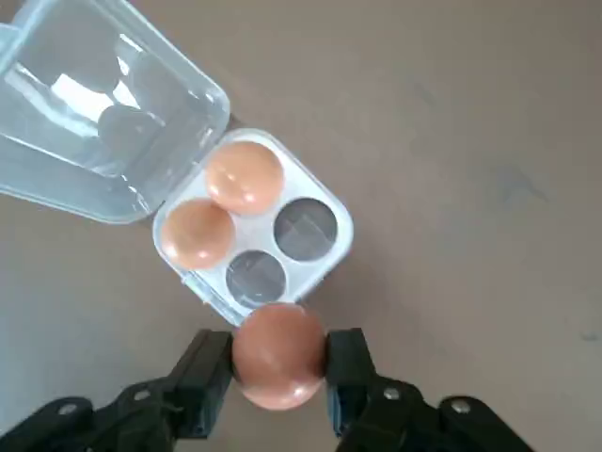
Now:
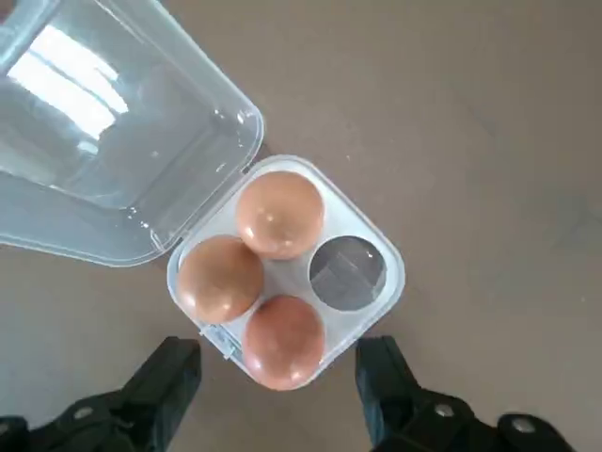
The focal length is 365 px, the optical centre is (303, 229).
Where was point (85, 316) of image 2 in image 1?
[86, 274]
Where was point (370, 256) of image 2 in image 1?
[325, 215]
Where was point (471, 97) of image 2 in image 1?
[414, 78]
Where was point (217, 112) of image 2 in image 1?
[192, 93]
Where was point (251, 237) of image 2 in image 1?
[222, 196]
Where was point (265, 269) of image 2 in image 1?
[235, 224]
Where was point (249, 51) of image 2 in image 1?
[221, 40]
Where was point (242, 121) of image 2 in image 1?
[212, 101]
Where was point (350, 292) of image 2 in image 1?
[311, 247]
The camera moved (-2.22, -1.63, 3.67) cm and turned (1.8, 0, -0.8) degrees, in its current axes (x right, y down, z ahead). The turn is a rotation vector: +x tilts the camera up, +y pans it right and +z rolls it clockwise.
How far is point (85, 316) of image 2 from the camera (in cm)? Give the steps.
Match in image 1: (86, 274)
Lens distortion: small
With the camera's turn undone = (86, 274) rotated by (-1.8, 0, 0.8) degrees = (84, 283)
Parallax in y = 283 - 316 = -33 px
Pixels from centre = 283 - 229 = 54 px
Depth = (focal length * move down - pixels from centre * move ahead) / parallax = (365 * (-1.63) - 54 * 3.67) / (-33) = (-594.95 - 198.18) / (-33) = -793.13 / (-33) = 24.0 cm
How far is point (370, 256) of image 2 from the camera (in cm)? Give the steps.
Match in image 1: (325, 215)
Lens distortion: small
With the camera's turn undone = (325, 215) rotated by (-1.8, 0, 0.8) degrees = (325, 227)
Parallax in x = 325 - 370 = -45 px
Pixels from centre = 325 - 303 = 22 px
Depth = (focal length * move right - pixels from centre * move ahead) / parallax = (365 * (-2.22) - 22 * 3.67) / (-45) = (-810.3 - 80.74) / (-45) = -891.04 / (-45) = 19.8 cm
